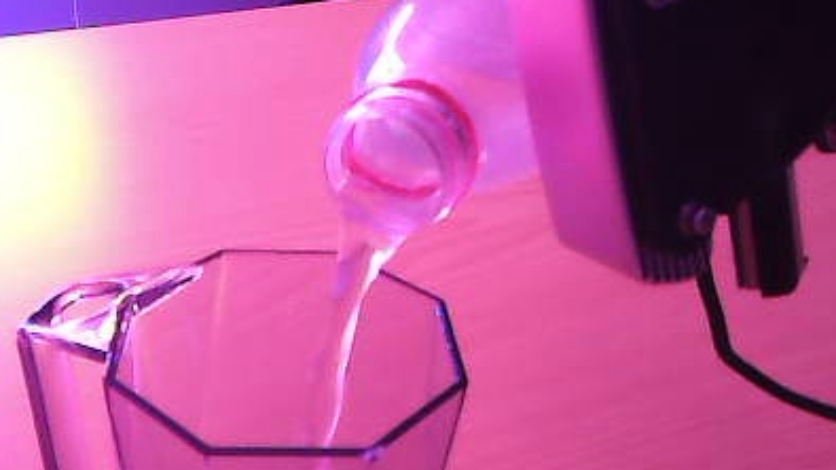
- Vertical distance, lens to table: 23.2 centimeters
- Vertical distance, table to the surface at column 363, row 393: 7.2 centimeters
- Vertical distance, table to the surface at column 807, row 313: 0.0 centimeters
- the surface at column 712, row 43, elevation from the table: 17.0 centimeters
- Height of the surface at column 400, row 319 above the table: 9.8 centimeters
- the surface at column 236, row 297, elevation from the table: 9.3 centimeters
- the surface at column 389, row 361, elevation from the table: 8.6 centimeters
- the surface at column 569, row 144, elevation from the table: 14.7 centimeters
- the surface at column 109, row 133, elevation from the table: 0.0 centimeters
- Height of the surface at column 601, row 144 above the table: 15.1 centimeters
